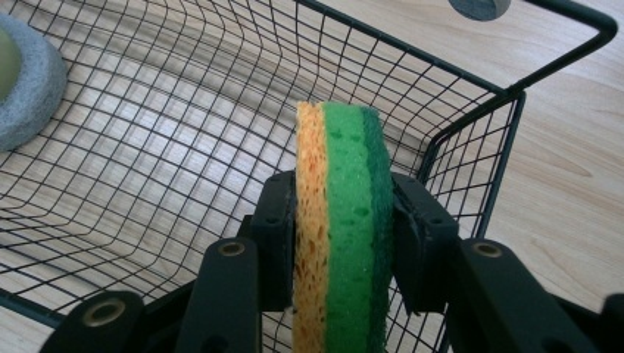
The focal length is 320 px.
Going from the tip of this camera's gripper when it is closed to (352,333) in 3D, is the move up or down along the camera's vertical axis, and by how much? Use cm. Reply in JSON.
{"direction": "down", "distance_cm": 2.9}

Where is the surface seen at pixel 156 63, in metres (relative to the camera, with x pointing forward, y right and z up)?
(0.201, -0.098, 0.071)

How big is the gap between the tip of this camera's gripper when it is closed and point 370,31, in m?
0.071

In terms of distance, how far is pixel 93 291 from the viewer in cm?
17.4

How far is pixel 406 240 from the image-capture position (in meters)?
0.078

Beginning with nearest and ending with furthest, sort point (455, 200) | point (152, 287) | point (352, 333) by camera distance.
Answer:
point (352, 333)
point (152, 287)
point (455, 200)

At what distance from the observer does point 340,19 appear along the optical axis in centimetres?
13.2

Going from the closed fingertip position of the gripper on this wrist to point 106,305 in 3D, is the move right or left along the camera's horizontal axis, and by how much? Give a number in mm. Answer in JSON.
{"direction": "left", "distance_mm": 45}

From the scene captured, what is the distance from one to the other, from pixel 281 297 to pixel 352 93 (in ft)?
0.487

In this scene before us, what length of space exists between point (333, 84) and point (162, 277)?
0.150 m

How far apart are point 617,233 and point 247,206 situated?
23.1cm

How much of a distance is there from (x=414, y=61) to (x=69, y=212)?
232 mm

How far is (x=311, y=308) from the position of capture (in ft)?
0.241

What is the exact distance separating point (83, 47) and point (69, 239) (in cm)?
11.8

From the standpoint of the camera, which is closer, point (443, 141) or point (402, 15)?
point (443, 141)

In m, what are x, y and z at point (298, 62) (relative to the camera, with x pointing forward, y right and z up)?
(0.208, -0.009, 0.074)

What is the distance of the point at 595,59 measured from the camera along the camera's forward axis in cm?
22.5

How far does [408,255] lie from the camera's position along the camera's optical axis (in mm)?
77

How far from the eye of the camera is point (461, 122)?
16.7 centimetres

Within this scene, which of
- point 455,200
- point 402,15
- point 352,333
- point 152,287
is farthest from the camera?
point 402,15

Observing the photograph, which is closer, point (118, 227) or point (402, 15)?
point (118, 227)

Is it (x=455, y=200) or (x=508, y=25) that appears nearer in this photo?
(x=455, y=200)

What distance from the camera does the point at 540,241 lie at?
7.72 inches

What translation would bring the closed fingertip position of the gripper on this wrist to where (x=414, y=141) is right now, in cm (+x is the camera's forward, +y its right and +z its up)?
(9.1, 5.6, 2.8)

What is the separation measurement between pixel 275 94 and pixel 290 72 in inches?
0.72

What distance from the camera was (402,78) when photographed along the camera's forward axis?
214 mm

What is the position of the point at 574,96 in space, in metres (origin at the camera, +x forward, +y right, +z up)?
(0.218, 0.181, 0.055)
